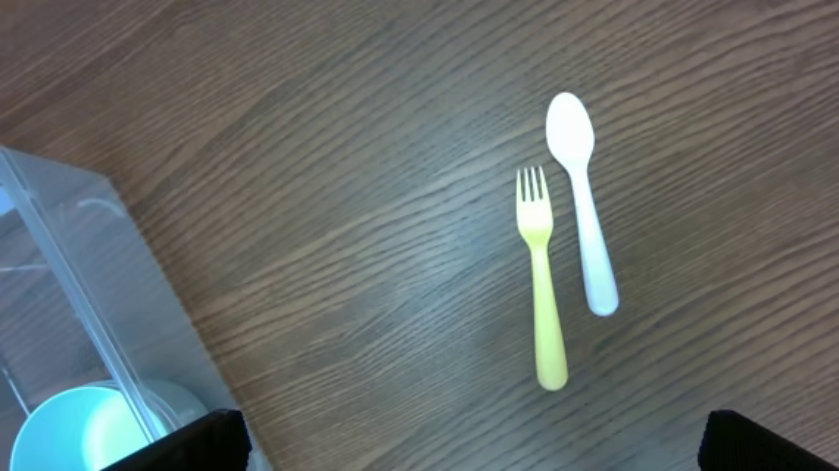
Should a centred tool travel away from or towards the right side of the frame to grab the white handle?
towards
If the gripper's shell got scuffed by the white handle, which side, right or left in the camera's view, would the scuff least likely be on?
left
